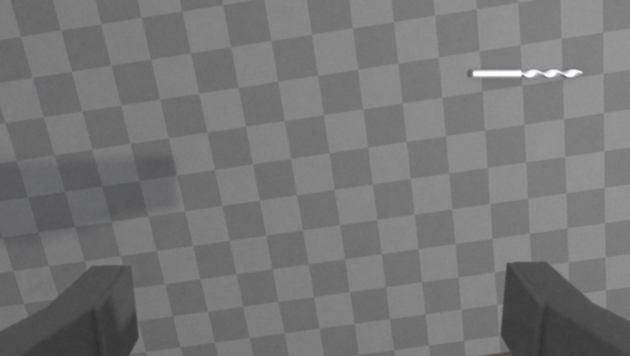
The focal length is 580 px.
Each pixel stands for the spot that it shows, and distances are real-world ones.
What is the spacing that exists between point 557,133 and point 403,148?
3.14 inches

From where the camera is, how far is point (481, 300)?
12.81 inches

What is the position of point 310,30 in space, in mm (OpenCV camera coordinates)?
(-2, -73, 284)

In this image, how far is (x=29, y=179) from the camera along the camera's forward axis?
30.5 centimetres

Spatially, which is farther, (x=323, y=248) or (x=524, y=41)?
(x=323, y=248)

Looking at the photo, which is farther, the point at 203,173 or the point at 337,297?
the point at 337,297

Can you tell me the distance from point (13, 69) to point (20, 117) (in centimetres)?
2.4

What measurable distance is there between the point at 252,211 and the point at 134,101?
8.3cm

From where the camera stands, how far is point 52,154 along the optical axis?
301mm

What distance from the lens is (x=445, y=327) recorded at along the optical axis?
330 mm

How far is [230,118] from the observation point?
0.296 meters

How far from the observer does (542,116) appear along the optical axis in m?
0.296

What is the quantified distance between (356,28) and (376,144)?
0.194 ft

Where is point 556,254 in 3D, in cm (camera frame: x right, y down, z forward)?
(13.2, 4.2, 31.8)

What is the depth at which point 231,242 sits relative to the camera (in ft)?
1.034

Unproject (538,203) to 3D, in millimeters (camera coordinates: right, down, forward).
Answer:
(119, 14, 309)

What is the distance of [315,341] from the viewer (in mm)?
332

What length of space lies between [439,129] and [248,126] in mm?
98

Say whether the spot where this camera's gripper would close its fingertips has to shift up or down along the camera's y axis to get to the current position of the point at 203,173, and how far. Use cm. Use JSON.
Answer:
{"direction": "up", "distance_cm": 3.4}

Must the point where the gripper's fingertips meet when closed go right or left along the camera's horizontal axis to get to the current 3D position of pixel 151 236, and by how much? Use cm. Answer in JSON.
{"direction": "left", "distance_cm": 8.9}

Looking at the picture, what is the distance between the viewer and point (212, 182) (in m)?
0.306

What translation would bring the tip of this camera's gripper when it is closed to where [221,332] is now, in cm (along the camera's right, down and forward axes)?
(-5.5, 5.6, 17.9)

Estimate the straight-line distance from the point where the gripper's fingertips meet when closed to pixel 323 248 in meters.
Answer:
0.164

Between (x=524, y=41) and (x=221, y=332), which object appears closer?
(x=524, y=41)

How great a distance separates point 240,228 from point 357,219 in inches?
2.50
